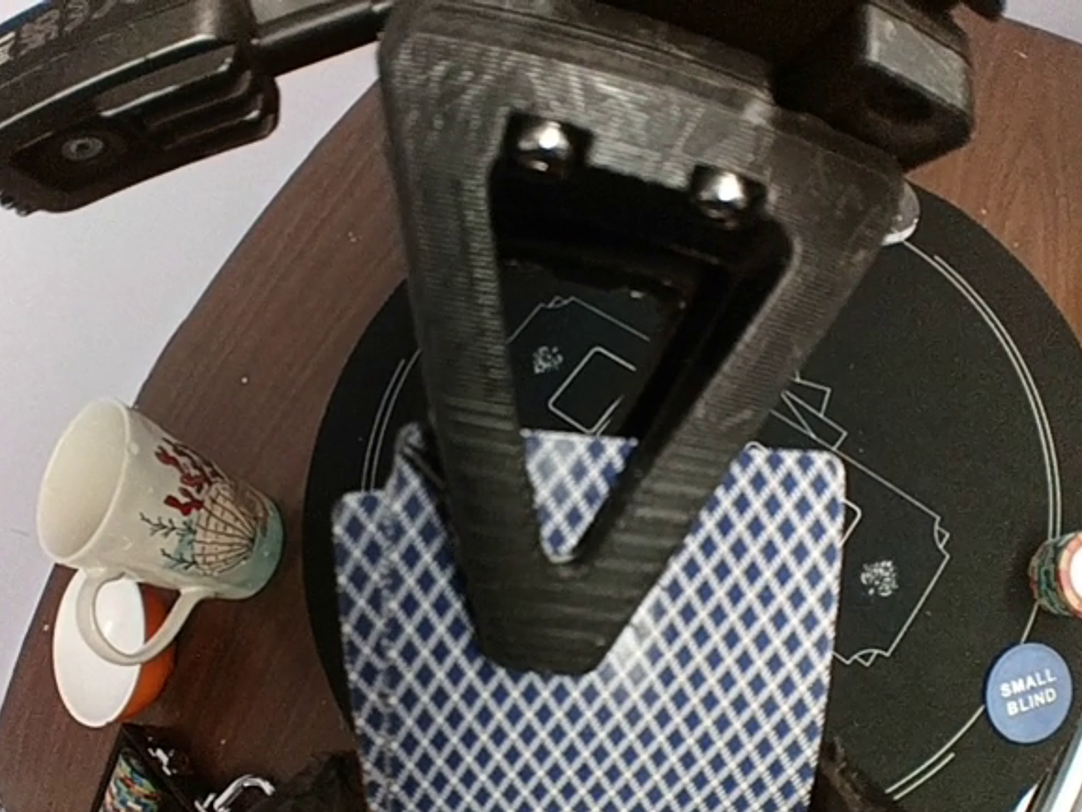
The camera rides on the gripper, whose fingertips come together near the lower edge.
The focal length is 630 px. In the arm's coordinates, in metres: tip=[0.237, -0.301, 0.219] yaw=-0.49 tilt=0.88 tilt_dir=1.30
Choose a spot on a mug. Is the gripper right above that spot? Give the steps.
Mug: at (135, 506)
Where the gripper would land: (578, 788)
Offset right in the picture ≈ -0.244 m
Offset up in the picture ≈ 0.096 m
Picture right, in the arm's axes = (cos(yaw), sin(yaw)) = (cos(-0.49), sin(-0.49)) = (0.882, -0.471)
Picture up, in the arm's axes = (-sin(yaw), cos(yaw)) = (0.471, 0.882)
Move = offset right · picture right + offset up · picture up = -0.244 · (0.882, -0.471) + 0.096 · (0.471, 0.882) = (-0.170, 0.200) m
New position = tip + move = (0.237, -0.301) + (-0.170, 0.200) = (0.067, -0.101) m
Distance to move = √((-0.170)² + 0.200²) = 0.262 m
Lined up (within 0.02 m)? 0.262 ≥ 0.02, so no
